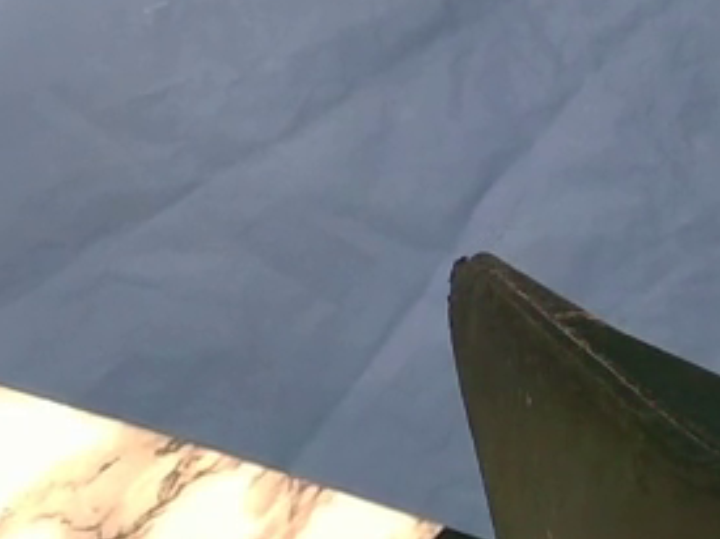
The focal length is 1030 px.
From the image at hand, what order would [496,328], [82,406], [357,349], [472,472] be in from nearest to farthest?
[496,328] < [82,406] < [357,349] < [472,472]

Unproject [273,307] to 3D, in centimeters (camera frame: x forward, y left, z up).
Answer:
(36.9, 3.1, -1.3)

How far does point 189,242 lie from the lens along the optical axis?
0.352 metres

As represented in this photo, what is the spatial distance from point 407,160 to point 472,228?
3.7cm

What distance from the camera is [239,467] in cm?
37.4

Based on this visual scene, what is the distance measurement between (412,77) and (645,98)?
0.099m

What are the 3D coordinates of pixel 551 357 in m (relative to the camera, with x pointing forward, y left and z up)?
(0.114, -0.020, -0.009)

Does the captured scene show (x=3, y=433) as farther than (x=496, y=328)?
Yes

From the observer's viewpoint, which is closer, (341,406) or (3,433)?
(3,433)

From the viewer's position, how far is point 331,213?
371mm

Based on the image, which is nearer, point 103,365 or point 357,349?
point 103,365

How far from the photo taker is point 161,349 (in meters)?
0.355

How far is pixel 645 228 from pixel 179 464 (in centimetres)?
20.2

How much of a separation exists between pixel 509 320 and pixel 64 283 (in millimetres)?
239

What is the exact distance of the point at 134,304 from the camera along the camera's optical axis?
0.349m

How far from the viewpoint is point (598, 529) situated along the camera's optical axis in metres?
0.104

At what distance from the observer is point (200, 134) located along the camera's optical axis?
34.8cm

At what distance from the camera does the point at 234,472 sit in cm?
37.4

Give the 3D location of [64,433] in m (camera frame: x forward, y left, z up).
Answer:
(0.347, 0.101, -0.056)

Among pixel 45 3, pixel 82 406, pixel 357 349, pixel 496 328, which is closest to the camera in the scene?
pixel 496 328

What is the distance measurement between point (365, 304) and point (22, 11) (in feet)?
0.526

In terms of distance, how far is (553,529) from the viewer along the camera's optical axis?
0.381 ft

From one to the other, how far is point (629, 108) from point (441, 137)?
0.265ft
